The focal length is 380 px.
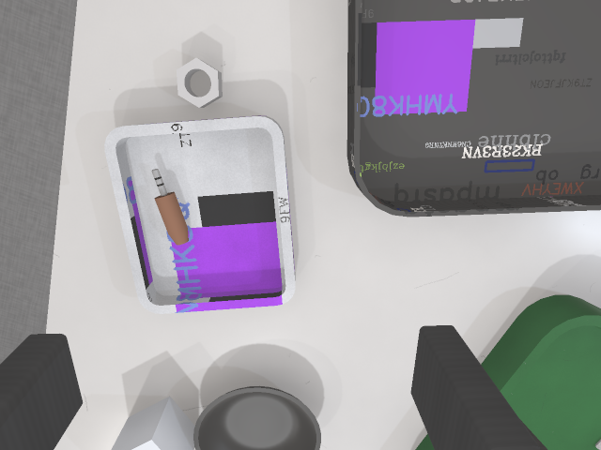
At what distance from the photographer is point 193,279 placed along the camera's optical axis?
0.22m

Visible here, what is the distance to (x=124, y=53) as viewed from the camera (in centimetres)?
18.2

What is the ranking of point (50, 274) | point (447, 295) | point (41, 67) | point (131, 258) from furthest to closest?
point (50, 274)
point (41, 67)
point (447, 295)
point (131, 258)

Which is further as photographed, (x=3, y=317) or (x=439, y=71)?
(x=3, y=317)

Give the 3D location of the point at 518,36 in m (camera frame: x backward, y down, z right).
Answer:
(-0.180, -0.091, 0.105)

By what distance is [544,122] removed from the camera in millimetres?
193

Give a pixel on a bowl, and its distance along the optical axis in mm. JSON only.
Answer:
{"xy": [256, 422], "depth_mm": 246}

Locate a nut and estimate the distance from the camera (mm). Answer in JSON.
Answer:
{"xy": [186, 86], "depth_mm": 180}

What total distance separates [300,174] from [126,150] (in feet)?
0.30

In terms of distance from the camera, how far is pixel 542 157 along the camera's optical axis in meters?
0.20

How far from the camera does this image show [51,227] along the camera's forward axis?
3.320 feet

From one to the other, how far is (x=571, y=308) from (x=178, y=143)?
233 mm

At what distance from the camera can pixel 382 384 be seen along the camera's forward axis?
24.4 centimetres

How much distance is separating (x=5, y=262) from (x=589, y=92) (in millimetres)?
1294

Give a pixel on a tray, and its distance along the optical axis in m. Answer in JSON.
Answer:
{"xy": [212, 209], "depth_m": 0.203}

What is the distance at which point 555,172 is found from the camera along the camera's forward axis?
201 mm

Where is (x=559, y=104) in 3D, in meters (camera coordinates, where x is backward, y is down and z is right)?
(-0.190, -0.061, 0.131)

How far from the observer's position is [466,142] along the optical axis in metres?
0.20

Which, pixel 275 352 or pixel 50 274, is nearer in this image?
pixel 275 352

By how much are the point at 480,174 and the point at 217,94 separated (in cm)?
14.2

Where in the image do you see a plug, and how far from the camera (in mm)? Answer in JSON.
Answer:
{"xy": [170, 212], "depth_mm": 193}
